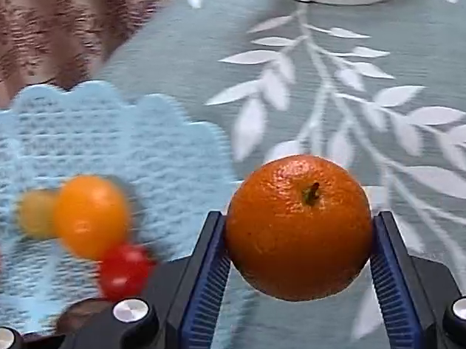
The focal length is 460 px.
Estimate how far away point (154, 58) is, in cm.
33.5
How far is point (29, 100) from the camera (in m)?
0.23
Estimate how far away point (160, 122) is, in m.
0.22
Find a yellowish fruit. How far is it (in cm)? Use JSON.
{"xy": [36, 206], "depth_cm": 20.1}
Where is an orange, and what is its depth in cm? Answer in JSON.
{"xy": [299, 219], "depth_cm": 10.5}
